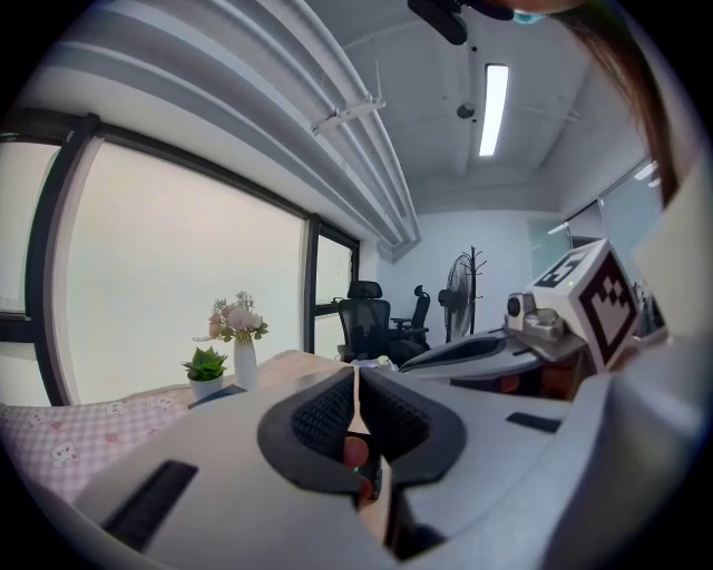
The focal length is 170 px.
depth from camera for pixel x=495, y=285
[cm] approximately 234.7 centimeters
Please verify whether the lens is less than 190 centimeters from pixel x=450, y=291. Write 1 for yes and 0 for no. 1
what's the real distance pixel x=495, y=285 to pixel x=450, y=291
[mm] approximately 1710 millimeters
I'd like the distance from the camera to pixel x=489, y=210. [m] approximately 2.430 meters
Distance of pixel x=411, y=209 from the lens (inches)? approximately 70.0 inches
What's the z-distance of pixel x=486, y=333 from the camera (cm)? approximately 14.3 centimeters
